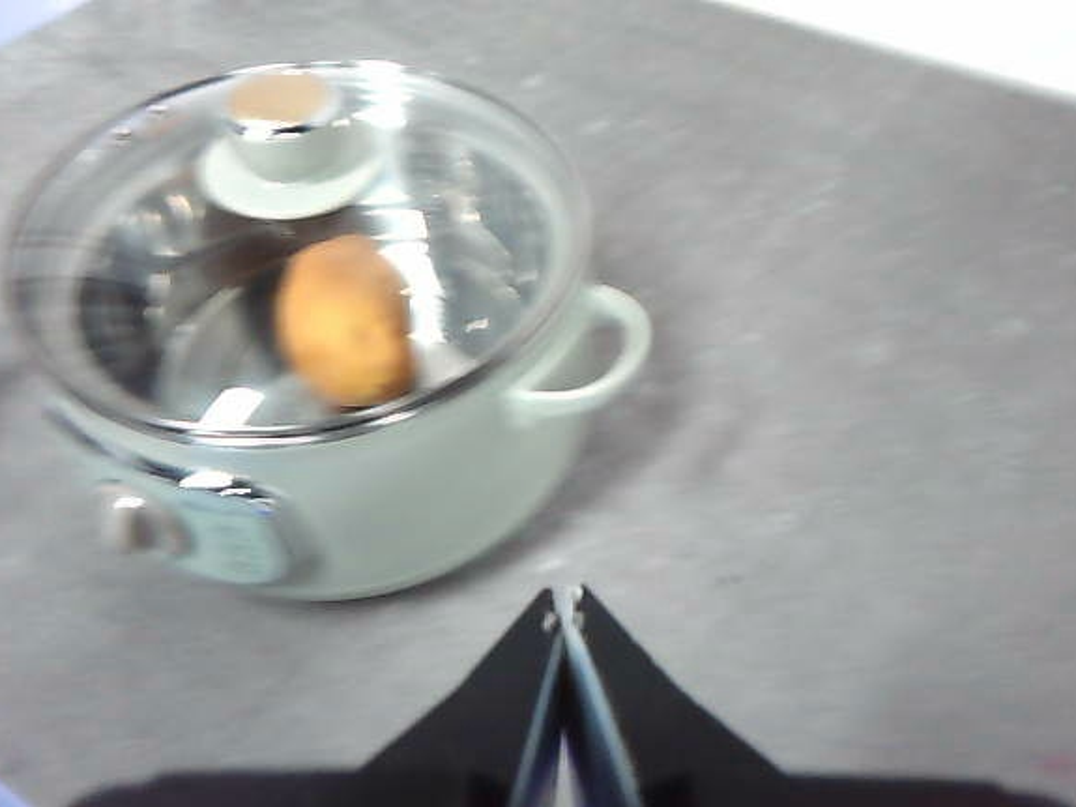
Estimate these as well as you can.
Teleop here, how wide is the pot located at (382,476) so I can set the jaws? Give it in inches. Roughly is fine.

9

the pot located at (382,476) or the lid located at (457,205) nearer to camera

pot

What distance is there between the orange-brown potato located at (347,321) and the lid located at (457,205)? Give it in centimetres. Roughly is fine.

10

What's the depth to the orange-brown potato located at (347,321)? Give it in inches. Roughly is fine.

15

